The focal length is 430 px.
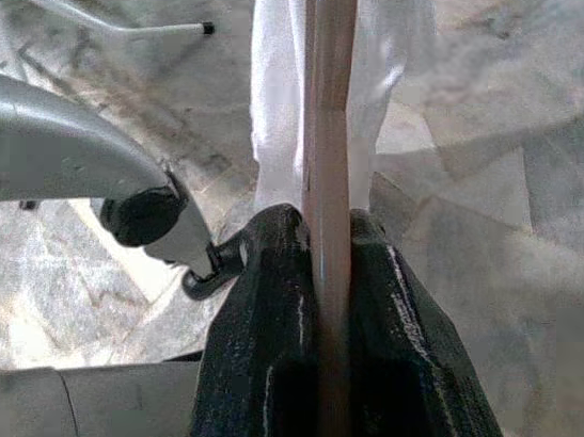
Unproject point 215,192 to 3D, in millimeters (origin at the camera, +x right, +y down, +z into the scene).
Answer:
(-155, -52, 867)

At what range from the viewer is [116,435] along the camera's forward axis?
0.800 ft

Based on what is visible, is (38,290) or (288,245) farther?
(38,290)

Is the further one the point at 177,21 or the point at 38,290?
the point at 177,21

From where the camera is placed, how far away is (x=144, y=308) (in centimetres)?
80.2

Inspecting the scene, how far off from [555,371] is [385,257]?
2.464 ft

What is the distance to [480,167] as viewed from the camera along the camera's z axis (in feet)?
2.635

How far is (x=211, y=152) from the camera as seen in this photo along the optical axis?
2.956 ft

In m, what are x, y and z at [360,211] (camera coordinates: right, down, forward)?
(0.013, -0.001, 0.081)

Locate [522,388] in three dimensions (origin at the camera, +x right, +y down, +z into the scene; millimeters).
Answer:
(354, 262, 669)

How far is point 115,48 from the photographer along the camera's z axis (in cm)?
107.1

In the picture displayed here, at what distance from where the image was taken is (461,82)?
2.850 ft

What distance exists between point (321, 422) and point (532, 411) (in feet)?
2.433

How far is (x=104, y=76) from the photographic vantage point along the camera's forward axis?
1044 mm

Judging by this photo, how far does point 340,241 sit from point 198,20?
1.122 metres

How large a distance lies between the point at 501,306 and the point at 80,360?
2.451ft

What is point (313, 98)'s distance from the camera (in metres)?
0.080

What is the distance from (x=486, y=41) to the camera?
894mm

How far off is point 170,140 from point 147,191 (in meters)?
0.540

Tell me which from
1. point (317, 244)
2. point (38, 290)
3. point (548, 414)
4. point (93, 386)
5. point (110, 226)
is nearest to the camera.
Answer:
point (317, 244)

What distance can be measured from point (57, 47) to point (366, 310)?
51.62 inches

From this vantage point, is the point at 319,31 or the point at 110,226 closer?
the point at 319,31

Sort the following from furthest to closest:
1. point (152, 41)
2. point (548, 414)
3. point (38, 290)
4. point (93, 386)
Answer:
point (152, 41)
point (38, 290)
point (548, 414)
point (93, 386)
